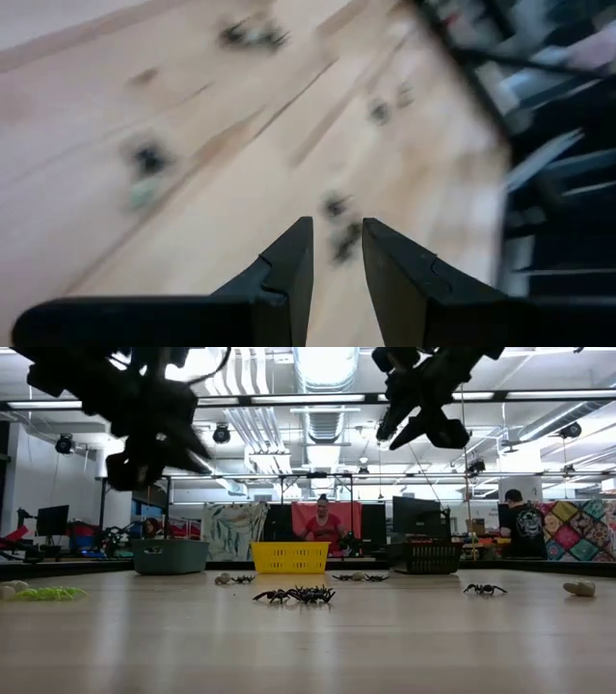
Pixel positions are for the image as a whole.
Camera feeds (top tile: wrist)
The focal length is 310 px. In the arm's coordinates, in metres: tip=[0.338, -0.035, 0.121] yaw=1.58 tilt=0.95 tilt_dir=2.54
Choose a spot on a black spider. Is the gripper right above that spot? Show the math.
Black spider: pixel (337, 206)
Going straight down, the gripper lands at: (205, 263)
Gap right in the image ≈ 0.117 m
Gap up in the image ≈ 0.059 m
Image right, in the arm's axes = (cos(yaw), sin(yaw)) = (cos(1.58), sin(1.58)) = (-0.009, 1.000)
Image up, in the arm's axes = (-sin(yaw), cos(yaw)) = (-1.000, -0.009)
Move = gap right × image right + gap up × image up = 0.117 × (-0.009, 1.000) + 0.059 × (-1.000, -0.009) = (-0.060, 0.116) m
New position = tip + move = (0.338, -0.035) + (-0.060, 0.116) = (0.278, 0.081) m
Length of the move = √((-0.060)² + 0.116²) = 0.131 m
Lined up (within 0.02 m)? 0.131 ≥ 0.02, so no
